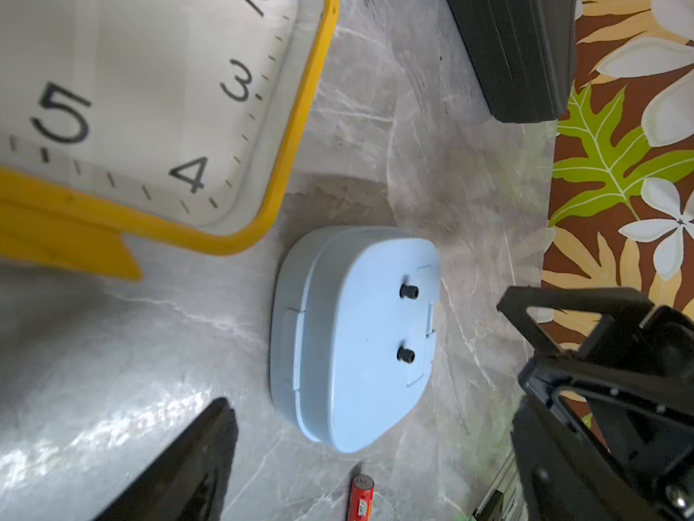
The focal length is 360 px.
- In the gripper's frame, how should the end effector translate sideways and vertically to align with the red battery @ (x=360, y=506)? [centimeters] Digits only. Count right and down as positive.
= (-0.8, 15.1)
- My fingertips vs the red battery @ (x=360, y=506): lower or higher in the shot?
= higher
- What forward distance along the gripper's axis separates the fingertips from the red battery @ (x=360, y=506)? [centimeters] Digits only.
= 5.4
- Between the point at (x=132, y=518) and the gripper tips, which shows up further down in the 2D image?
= the point at (x=132, y=518)
